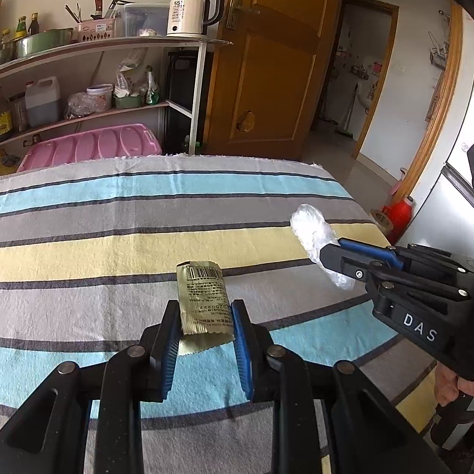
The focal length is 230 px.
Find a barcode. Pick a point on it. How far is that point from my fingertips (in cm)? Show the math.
Where the fingertips would meet: at (207, 307), depth ≈ 13.1 cm
Barcode: at (196, 272), depth ≈ 12.3 cm
Ahead = object depth - fingertip depth = 12.3 - 13.1 = -0.8 cm
Right of the fingertips ≈ -0.6 cm
Down from the fingertips ≈ -2.1 cm
Total distance = √(ahead² + right² + down²) = √((-0.8)² + (-0.6)² + (-2.1)²) = 2.3 cm
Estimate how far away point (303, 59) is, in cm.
89.3
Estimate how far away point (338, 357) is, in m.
0.140
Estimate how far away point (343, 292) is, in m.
0.183
